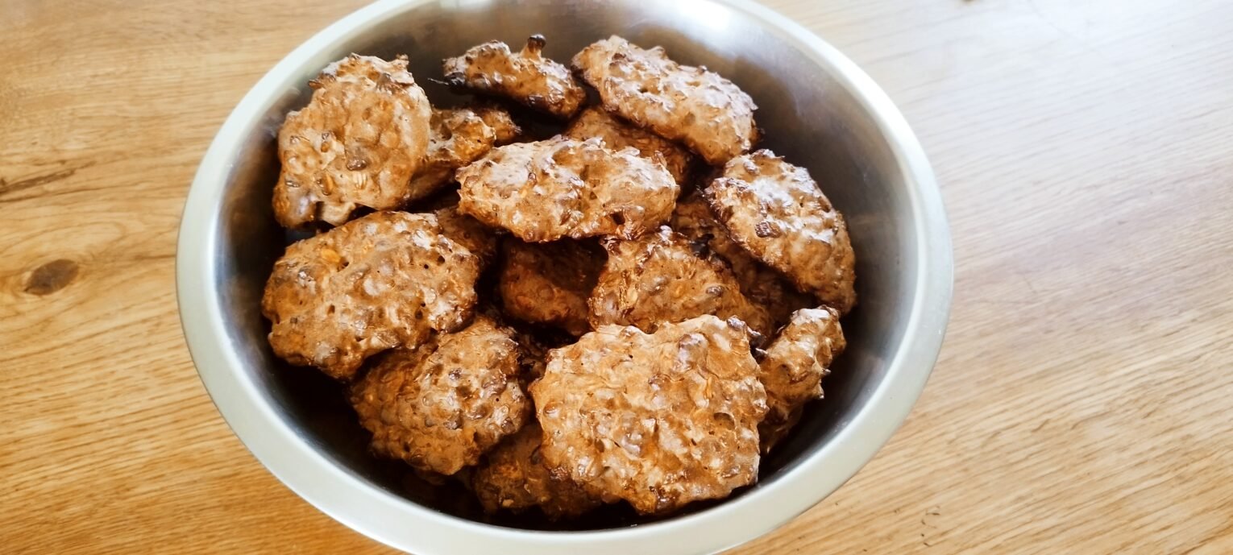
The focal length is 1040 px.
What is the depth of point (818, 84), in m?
0.38
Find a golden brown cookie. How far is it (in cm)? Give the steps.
Pixel: (653, 412)
Edge pixels: (540, 420), (765, 407)
Size in pixels = sqrt((765 - 540)^2 + (420 - 407)^2) = 225 px
Actual size: about 6.6 cm
Depth = focal length * actual size / size in pixels = 1040 * 6.6 / 225 = 30.5 cm
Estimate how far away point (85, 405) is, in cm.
38.1
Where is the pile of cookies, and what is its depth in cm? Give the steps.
Pixel: (558, 273)
Edge pixels: (276, 199), (844, 347)
Size in pixels = sqrt((844 - 276)^2 + (347 - 199)^2) = 587 px
Actual size: about 18.9 cm
Depth = focal length * actual size / size in pixels = 1040 * 18.9 / 587 = 33.5 cm
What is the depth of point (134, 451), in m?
0.37
